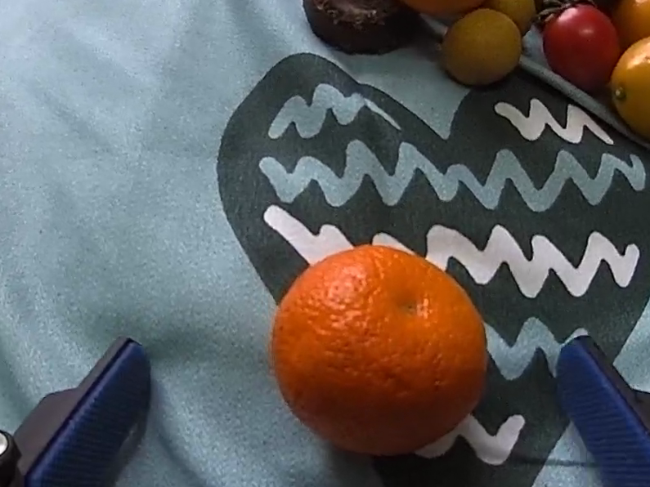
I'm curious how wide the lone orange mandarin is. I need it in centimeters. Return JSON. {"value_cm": 4.2}
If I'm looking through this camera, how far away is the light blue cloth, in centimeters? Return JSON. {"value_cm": 13.2}
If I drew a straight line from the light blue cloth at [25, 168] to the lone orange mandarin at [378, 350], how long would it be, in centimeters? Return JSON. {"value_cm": 12.1}
